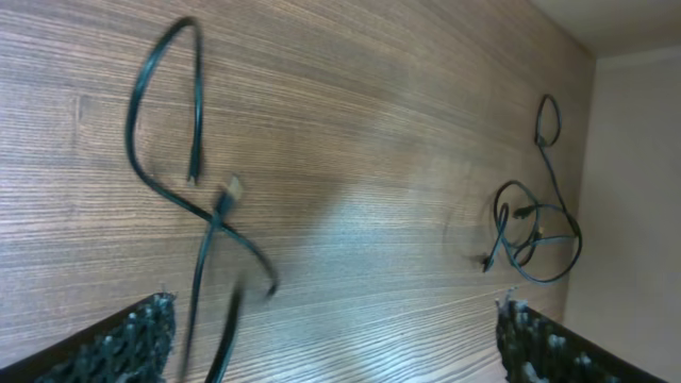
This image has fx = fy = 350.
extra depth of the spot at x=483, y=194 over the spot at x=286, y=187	21.5 cm
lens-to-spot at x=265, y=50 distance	31.5 cm
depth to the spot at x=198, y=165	28.9 cm
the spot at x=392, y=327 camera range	45.4 cm
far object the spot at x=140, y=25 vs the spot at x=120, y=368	The spot at x=140, y=25
